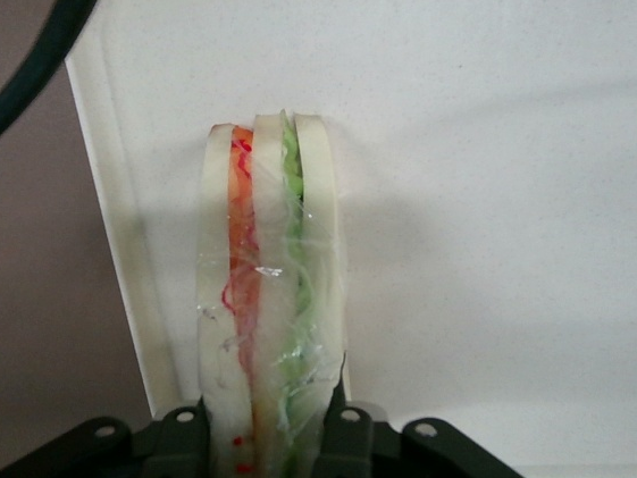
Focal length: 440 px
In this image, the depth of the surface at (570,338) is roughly 20 centimetres.
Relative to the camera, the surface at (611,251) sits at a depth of 18 centimetres.
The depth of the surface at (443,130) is 18 centimetres.
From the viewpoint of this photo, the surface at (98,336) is 22 centimetres away.
